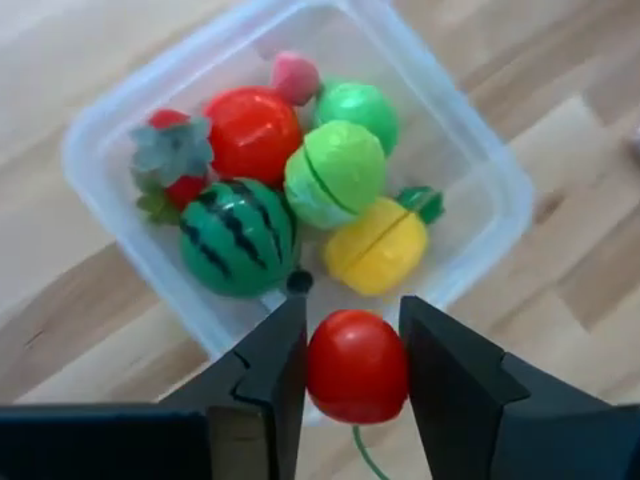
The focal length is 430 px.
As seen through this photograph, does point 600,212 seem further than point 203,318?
Yes

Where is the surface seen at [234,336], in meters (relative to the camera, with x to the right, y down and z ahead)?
(-0.043, 0.048, 0.216)

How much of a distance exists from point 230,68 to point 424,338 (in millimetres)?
235

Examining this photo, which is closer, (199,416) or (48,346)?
(199,416)

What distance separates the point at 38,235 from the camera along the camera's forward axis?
0.796ft

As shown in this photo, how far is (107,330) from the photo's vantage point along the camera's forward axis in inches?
9.56

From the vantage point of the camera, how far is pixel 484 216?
280 millimetres

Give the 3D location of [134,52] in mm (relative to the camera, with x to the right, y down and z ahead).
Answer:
(-112, -113, 261)

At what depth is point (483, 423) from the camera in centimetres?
6.3

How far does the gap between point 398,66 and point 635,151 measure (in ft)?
0.59

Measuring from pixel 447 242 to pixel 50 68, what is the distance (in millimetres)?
261

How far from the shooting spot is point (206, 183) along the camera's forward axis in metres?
0.22

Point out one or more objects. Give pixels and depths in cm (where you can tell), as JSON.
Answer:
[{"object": "small red round fruit", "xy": [358, 363], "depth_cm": 9.2}, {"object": "striped green ball", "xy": [236, 238], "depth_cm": 19.4}, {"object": "clear squarish tupperware", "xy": [479, 175]}, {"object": "red ball", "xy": [254, 132], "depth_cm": 21.9}, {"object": "thin green stem", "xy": [362, 447], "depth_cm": 25.5}]

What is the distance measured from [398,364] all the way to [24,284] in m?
0.23

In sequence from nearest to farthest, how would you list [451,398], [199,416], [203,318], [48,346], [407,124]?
1. [199,416]
2. [451,398]
3. [203,318]
4. [48,346]
5. [407,124]

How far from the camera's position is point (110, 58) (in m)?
0.26

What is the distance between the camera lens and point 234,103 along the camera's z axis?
0.22 meters

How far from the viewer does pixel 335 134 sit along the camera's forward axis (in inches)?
7.75
